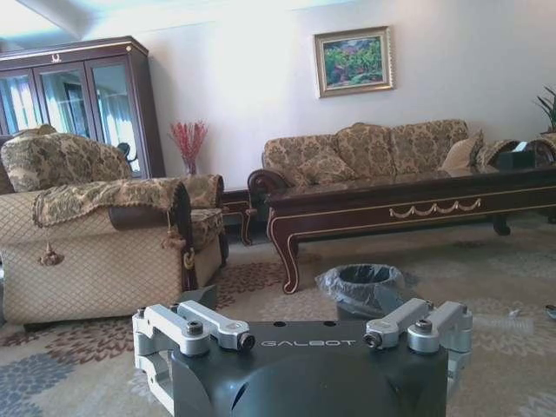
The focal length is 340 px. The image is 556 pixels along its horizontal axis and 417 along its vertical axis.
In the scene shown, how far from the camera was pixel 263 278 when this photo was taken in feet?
6.885

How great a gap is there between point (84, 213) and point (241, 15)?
3038 millimetres

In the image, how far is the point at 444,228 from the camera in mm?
2816

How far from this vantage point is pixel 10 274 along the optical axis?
160.1cm

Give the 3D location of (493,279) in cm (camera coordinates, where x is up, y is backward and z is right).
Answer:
(-31.9, -165.9, 103.7)

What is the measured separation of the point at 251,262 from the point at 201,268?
0.667 meters

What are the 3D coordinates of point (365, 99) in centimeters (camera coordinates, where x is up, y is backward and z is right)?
(122.3, -366.6, 90.7)

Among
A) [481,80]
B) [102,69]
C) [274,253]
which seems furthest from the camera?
[481,80]

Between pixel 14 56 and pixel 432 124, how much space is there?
4.120 m

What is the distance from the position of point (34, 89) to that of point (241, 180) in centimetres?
220.3

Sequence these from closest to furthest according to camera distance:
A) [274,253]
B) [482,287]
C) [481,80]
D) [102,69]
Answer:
[482,287] < [274,253] < [102,69] < [481,80]

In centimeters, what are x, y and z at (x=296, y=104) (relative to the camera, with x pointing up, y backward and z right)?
(117.4, -369.2, 17.4)

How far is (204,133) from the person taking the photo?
373.1 cm

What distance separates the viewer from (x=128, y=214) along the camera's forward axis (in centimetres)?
141.7

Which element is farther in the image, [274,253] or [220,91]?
[220,91]

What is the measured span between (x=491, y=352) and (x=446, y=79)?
332.4cm

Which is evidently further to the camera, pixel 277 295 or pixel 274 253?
pixel 274 253

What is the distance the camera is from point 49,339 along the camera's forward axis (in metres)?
1.558

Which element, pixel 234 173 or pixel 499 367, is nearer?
pixel 499 367

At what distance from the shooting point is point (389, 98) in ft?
11.996

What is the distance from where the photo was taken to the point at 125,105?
11.168ft

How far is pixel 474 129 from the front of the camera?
11.877 feet

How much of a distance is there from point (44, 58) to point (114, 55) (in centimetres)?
68.5
